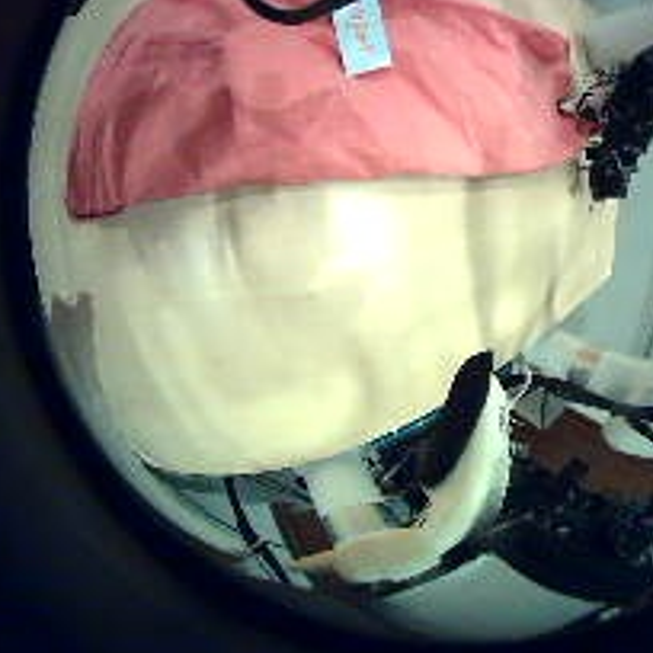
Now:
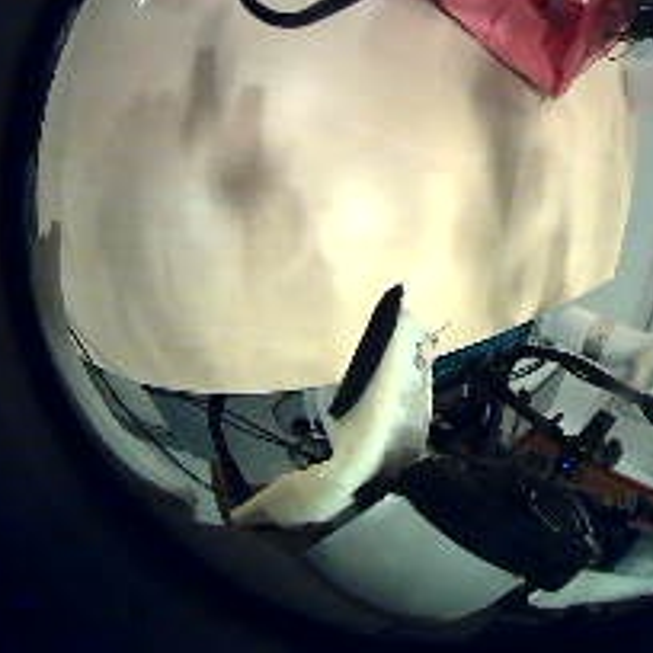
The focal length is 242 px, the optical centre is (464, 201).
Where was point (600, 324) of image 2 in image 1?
[587, 351]
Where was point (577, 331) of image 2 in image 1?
[562, 358]
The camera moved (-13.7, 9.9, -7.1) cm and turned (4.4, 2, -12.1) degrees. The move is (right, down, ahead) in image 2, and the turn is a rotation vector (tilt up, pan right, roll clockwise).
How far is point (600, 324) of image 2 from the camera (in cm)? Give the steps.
Match in image 1: (587, 351)
Lens distortion: too large to triangulate
Depth by eye ≈ 42.6 cm
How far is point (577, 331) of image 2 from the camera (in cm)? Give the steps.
Match in image 1: (562, 358)
Lens distortion: too large to triangulate
Depth by eye ≈ 43.7 cm
